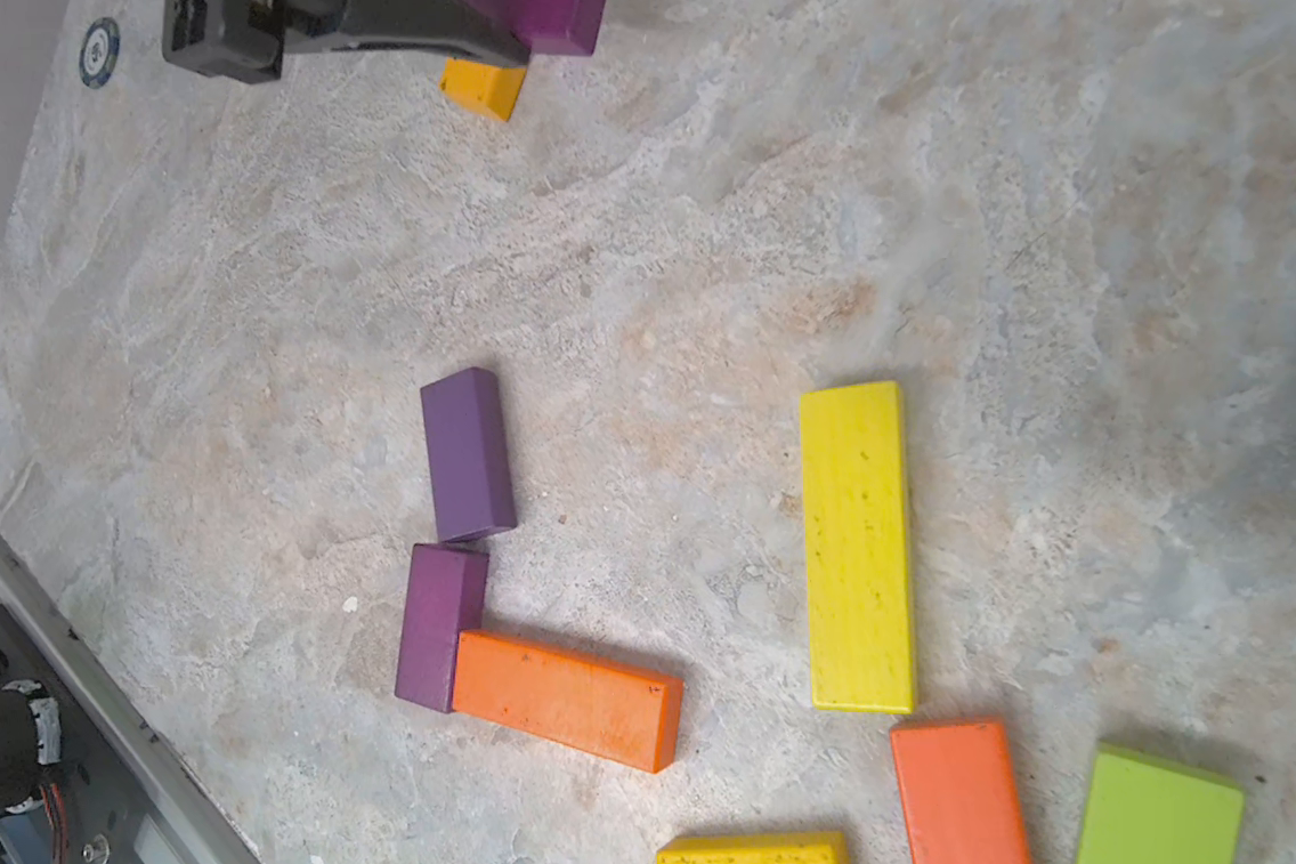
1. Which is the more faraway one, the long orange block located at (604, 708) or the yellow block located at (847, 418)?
the long orange block
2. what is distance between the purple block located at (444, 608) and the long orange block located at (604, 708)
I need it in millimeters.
80 millimeters
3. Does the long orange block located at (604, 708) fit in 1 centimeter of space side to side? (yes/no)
no
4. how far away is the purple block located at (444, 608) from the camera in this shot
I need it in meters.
0.307 meters
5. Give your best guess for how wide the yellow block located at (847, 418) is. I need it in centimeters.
2.9 centimeters
